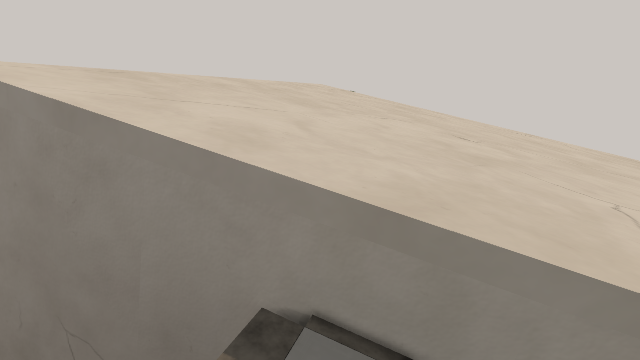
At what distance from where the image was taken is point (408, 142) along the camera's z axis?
189.5 cm

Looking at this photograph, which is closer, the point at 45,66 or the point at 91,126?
the point at 91,126

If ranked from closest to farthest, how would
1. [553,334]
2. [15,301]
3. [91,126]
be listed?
1. [553,334]
2. [91,126]
3. [15,301]

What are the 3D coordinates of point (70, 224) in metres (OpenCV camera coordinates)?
(-0.976, 0.174, 1.310)

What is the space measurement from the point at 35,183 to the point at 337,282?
1265mm

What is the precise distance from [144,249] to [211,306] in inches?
12.56

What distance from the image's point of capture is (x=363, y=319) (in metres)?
0.949

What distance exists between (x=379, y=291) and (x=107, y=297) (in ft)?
3.642

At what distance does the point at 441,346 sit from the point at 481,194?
1.781 feet

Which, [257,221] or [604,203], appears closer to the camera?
[257,221]

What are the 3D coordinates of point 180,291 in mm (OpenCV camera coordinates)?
(-493, 394, 1183)

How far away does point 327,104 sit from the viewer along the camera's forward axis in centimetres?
288.3

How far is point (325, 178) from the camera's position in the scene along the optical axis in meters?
0.978

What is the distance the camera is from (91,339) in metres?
1.449

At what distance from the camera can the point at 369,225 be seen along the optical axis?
0.875 m

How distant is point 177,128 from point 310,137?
1.801 feet

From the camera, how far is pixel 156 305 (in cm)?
124.6

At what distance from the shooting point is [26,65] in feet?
5.446

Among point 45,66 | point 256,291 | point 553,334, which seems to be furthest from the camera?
point 45,66

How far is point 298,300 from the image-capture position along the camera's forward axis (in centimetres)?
101.3

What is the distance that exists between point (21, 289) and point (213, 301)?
3.624ft

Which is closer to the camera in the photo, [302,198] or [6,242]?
[302,198]

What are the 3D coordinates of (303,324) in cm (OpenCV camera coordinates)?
(-5.1, 44.3, 102.8)
